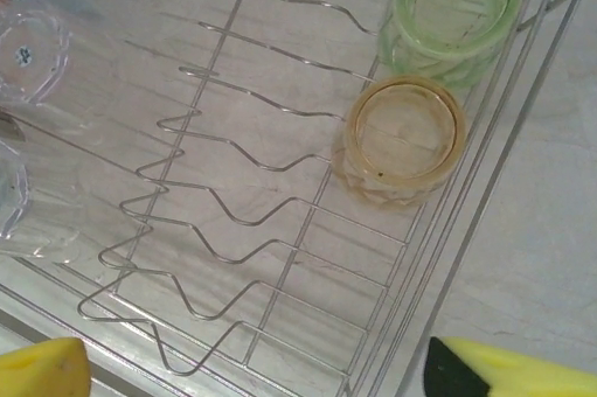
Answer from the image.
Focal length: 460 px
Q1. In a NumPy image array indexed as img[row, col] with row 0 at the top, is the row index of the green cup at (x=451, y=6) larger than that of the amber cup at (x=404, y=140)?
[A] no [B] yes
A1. [A] no

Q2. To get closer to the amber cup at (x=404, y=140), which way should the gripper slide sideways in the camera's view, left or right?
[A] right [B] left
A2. [A] right

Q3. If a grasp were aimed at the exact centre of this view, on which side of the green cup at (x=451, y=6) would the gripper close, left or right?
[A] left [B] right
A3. [A] left

